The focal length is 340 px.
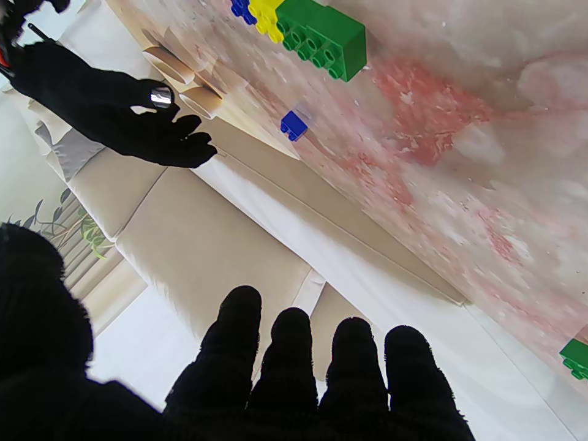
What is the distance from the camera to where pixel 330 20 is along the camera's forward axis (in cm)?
20.7

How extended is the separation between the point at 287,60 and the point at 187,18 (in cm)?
21.0

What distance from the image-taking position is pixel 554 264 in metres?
0.26

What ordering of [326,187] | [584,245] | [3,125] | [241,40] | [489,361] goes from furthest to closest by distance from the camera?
[3,125]
[326,187]
[489,361]
[241,40]
[584,245]

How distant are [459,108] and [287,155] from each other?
42.9cm

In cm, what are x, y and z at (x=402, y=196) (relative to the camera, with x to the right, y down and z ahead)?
(11.6, -2.6, 37.6)

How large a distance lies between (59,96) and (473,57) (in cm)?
27.9

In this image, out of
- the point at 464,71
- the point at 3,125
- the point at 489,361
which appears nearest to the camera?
the point at 464,71

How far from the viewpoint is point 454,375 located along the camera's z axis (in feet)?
1.54

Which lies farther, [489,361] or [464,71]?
[489,361]

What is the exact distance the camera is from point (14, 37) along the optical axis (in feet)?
0.76

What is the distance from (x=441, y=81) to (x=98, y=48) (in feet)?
3.13

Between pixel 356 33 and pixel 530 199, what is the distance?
147mm

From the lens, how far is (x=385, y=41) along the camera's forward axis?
201 mm

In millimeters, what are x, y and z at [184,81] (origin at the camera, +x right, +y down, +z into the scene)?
(-243, -308, 726)

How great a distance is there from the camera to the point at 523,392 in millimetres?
453

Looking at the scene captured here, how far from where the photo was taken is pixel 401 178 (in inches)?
13.30

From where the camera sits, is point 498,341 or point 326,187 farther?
point 326,187

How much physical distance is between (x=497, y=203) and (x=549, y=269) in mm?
74

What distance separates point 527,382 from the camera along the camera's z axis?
45.7 cm

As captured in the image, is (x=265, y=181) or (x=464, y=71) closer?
(x=464, y=71)

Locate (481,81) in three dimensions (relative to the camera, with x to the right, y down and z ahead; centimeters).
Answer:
(9.2, -6.8, 17.3)

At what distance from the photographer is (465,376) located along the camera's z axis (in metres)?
0.47
